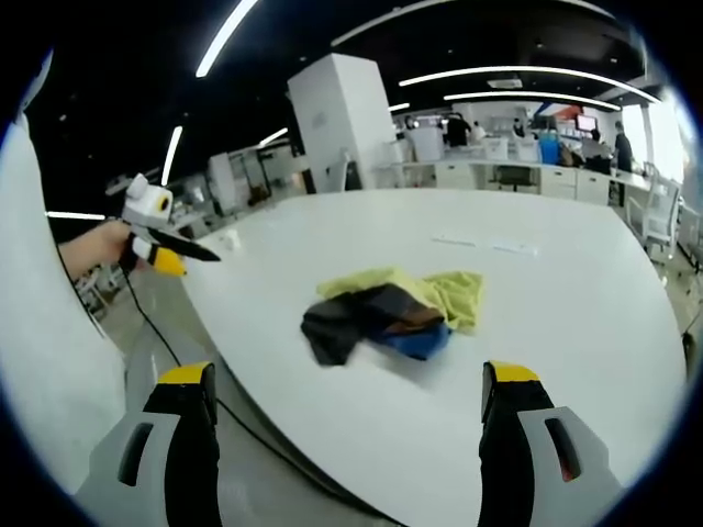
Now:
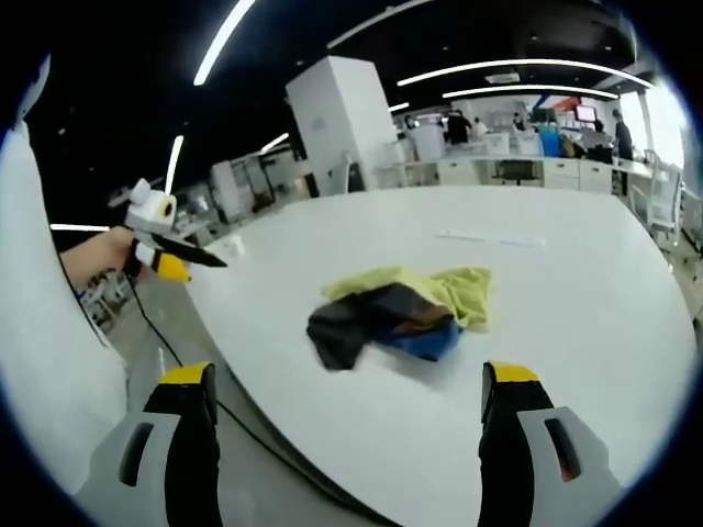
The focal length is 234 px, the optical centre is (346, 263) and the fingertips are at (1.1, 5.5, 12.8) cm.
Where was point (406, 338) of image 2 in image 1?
[397, 337]
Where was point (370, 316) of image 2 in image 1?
[364, 315]
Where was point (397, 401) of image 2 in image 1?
[387, 397]
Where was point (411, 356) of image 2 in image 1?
[402, 355]
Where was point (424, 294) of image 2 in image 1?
[416, 296]
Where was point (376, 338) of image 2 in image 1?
[368, 337]
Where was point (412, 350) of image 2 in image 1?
[403, 349]
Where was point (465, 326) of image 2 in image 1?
[454, 328]
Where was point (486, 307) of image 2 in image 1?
[475, 311]
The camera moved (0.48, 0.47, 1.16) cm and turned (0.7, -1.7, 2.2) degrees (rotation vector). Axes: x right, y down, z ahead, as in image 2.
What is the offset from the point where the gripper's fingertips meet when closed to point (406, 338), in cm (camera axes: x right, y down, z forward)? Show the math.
Same point in image 1: (397, 337)
Lens distortion: small
Without the rotation = (397, 337) rotated by (-0.7, 1.7, -2.2) degrees = (407, 339)
Disparity in x = 407 - 406 = 1 px, too small to triangulate
Depth ≈ 28.3 cm
Right of the camera ≈ 7.6 cm
Down from the camera ≈ 9.6 cm
From the fingertips = (right, down, depth) - fingertips = (7.6, 9.6, 28.3) - (1.1, 5.5, 12.8) = (6.5, 4.1, 15.5) cm
Is that point where the fingertips would close? no
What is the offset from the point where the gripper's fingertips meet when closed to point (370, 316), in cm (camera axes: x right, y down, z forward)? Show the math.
Same point in image 1: (364, 315)
Lens distortion: small
Without the rotation = (364, 315) rotated by (-0.7, 1.7, -2.2) degrees = (373, 317)
Disparity in x = 373 - 370 = 3 px, too small to triangulate
Depth ≈ 34.1 cm
Right of the camera ≈ 3.6 cm
Down from the camera ≈ 7.9 cm
From the fingertips = (right, down, depth) - fingertips = (3.6, 7.9, 34.1) - (1.1, 5.5, 12.8) = (2.5, 2.4, 21.3) cm
Is that point where the fingertips would close? no
